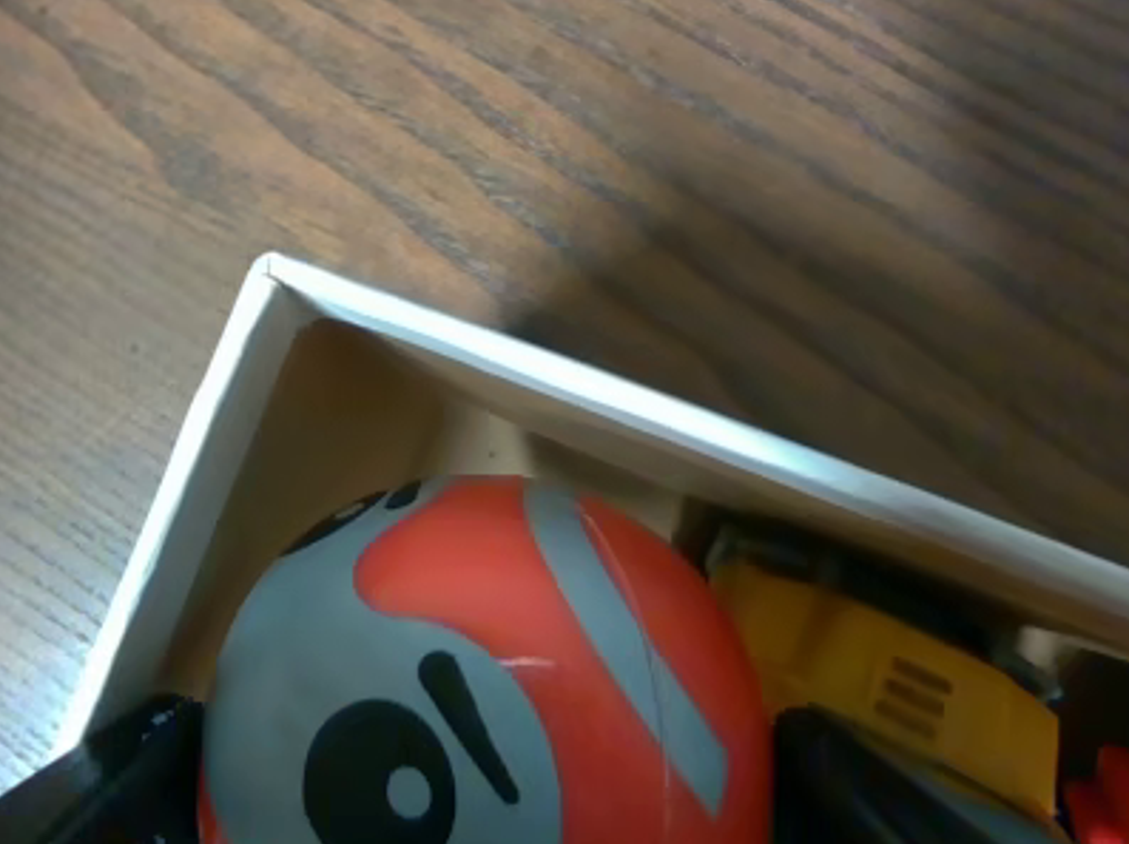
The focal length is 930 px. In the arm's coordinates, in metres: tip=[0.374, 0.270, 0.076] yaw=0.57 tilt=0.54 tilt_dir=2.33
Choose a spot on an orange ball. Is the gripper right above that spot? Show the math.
Orange ball: at (484, 777)
Where the gripper would land: (478, 774)
Error right in the picture ≈ 0.003 m
Error up in the picture ≈ 0.004 m
Picture right, in the arm's axes = (cos(yaw), sin(yaw)) = (cos(0.57), sin(0.57)) = (0.842, 0.540)
Picture up, in the arm's axes = (-sin(yaw), cos(yaw)) = (-0.540, 0.842)
Move = error right × picture right + error up × picture up = 0.003 × (0.842, 0.540) + 0.004 × (-0.540, 0.842) = (0.000, 0.005) m
Goal = tip + move = (0.374, 0.270) + (0.000, 0.005) = (0.374, 0.275) m
Distance to move = √(0.000² + 0.005²) = 0.005 m
Lined up (within 0.02 m)? 0.005 < 0.02, so yes
